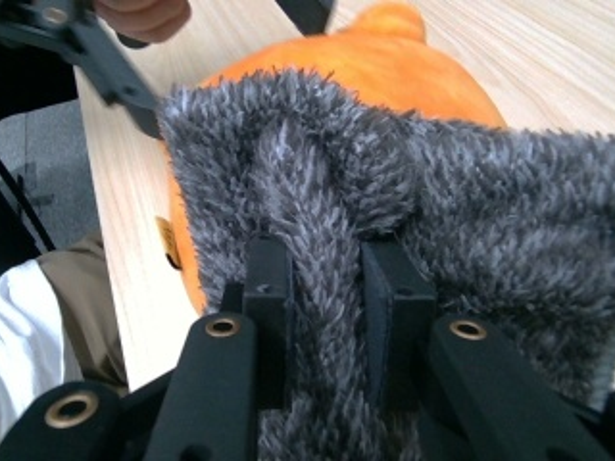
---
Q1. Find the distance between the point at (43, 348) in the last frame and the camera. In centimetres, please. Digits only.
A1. 28.5

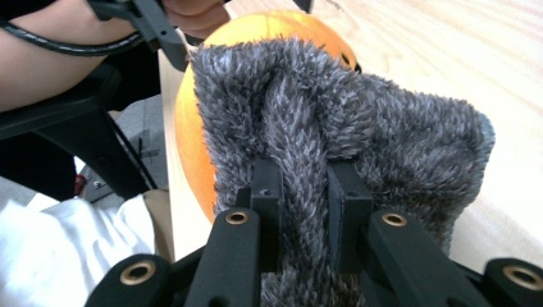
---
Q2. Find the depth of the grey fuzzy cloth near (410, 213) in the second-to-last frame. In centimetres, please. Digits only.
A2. 8.4

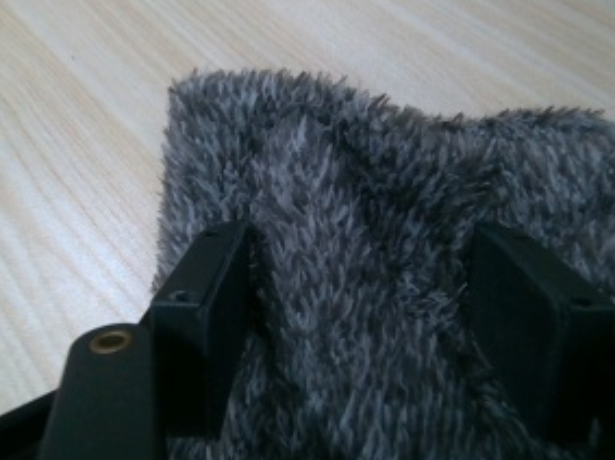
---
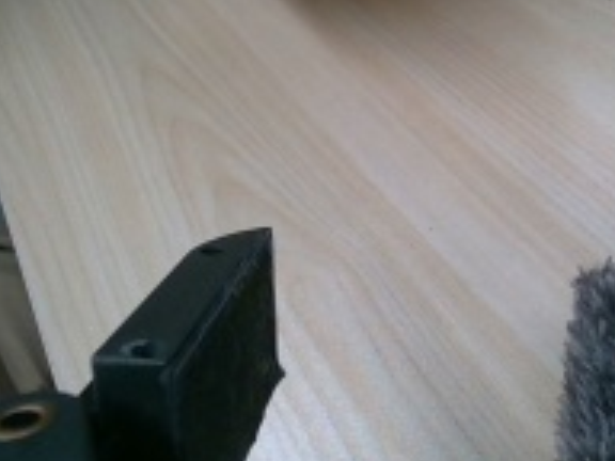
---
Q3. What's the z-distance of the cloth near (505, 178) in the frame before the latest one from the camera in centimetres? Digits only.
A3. 8.9

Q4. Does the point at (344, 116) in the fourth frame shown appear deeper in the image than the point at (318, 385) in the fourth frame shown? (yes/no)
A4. Yes

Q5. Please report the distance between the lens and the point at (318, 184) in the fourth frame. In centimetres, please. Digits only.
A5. 21.0

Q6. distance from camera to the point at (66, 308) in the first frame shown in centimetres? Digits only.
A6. 31.9

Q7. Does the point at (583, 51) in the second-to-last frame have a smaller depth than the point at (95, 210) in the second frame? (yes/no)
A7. Yes

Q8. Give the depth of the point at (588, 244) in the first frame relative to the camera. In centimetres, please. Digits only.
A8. 8.0

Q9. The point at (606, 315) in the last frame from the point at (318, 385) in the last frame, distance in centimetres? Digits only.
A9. 7.4

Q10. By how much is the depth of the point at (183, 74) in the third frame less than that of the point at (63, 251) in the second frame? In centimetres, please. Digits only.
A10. 15.7

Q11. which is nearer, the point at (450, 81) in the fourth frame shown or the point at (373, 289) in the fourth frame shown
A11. point at (373, 289) in the fourth frame shown

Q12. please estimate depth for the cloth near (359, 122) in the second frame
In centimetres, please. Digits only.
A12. 8.7

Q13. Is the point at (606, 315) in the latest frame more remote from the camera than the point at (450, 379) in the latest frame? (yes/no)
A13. No

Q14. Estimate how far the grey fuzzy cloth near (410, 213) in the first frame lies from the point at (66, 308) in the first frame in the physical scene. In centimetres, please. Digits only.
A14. 32.4

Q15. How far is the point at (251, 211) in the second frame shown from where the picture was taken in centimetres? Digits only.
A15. 7.1

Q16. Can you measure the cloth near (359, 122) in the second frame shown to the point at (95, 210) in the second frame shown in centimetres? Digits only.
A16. 40.0

